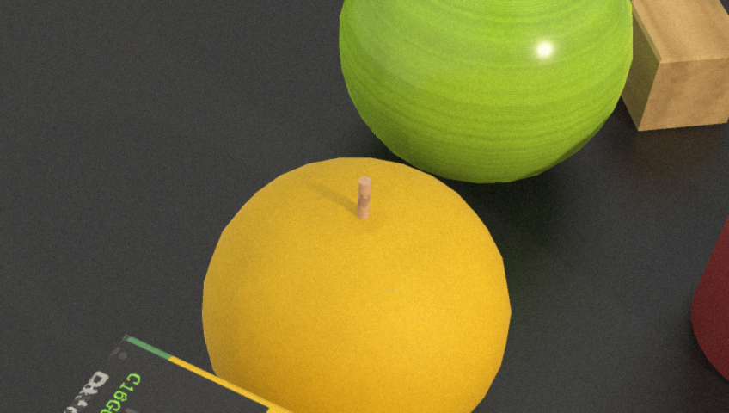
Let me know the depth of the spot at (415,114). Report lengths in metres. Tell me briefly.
It's roughly 0.283 m from the lens.
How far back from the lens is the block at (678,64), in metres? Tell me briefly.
The camera is 0.321 m from the block at (678,64).
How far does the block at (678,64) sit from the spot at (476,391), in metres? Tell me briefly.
Estimated: 0.134 m.
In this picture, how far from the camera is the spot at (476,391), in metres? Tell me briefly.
That's 0.236 m.
